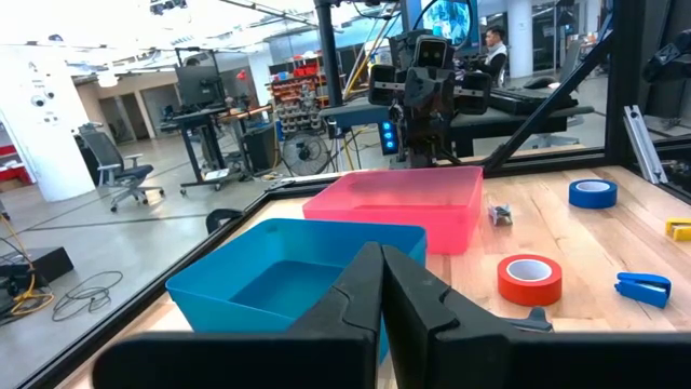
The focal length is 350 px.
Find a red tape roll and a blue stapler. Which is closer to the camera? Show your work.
Red tape roll: at (529, 273), depth ≈ 37.1 cm
Blue stapler: at (646, 287), depth ≈ 31.9 cm
Compare the depths: 31.9 < 37.1
Closer to the camera: blue stapler
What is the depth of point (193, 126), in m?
4.180
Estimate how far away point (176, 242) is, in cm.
314.6
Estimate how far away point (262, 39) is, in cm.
453.2
